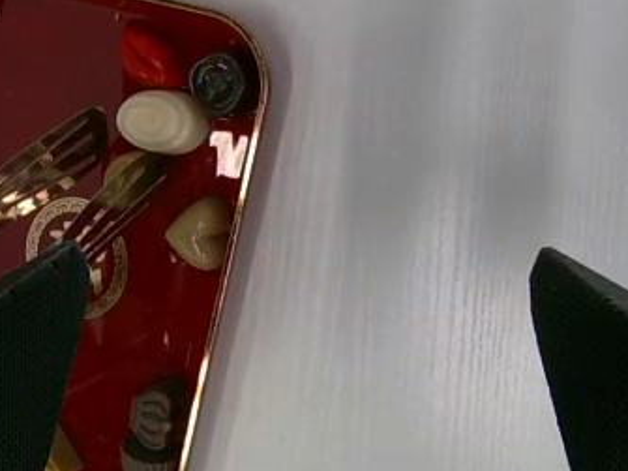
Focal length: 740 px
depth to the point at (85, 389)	13 inches.
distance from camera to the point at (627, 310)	4 inches.
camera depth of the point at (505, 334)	11 inches.
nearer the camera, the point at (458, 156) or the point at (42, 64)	The point at (458, 156).
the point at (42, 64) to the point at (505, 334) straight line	9 inches.
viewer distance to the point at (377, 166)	11 inches.
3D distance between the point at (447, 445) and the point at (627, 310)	8 inches.
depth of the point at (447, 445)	11 inches.
